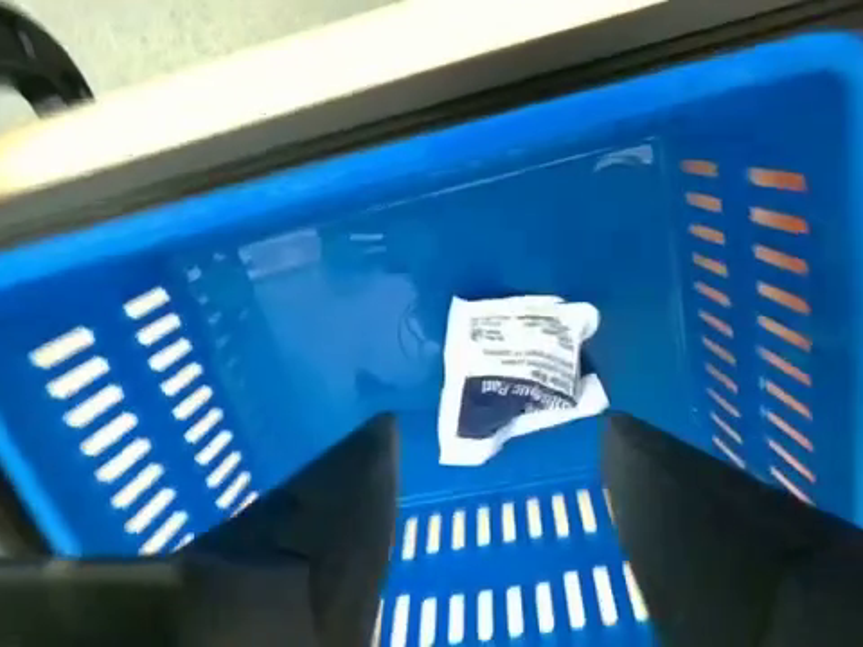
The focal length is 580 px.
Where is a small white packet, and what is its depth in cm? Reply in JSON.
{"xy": [520, 389], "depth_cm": 14.5}
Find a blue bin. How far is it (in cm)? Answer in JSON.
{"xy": [169, 347], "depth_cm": 14.3}
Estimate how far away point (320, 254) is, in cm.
14.2
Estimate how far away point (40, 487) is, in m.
0.109
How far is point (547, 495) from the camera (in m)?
0.160
